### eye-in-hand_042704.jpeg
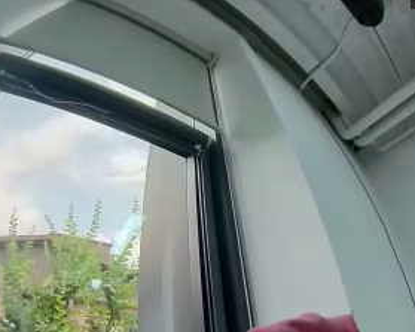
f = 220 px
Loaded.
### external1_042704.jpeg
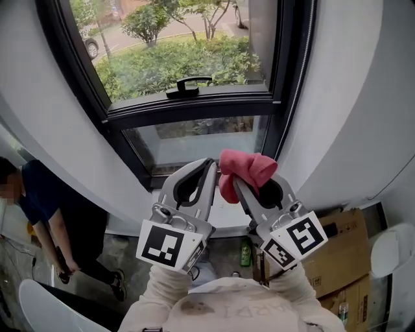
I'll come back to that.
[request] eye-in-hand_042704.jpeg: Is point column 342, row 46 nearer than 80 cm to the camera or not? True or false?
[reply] false
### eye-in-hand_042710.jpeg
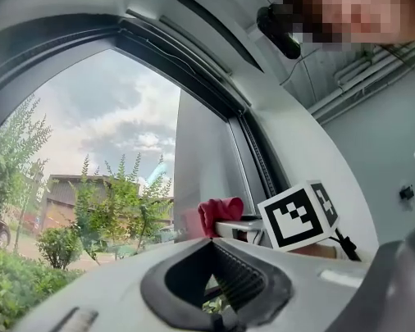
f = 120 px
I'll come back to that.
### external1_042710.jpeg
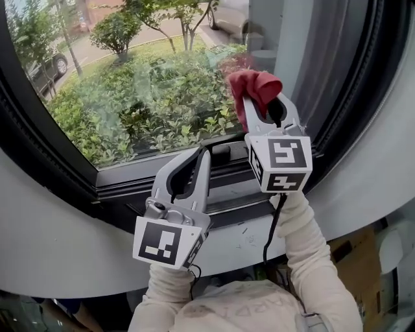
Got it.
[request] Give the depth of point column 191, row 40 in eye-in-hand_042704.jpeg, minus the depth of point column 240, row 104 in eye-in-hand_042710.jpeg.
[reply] 57.2 cm
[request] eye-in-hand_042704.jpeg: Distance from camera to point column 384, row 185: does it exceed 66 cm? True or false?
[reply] true
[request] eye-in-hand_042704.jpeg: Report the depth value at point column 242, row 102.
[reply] 81.1 cm
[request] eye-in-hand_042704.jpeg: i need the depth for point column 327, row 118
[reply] 180.7 cm
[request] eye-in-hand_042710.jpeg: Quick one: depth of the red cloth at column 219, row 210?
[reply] 23.1 cm
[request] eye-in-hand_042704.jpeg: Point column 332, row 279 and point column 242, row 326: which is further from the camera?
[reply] point column 242, row 326
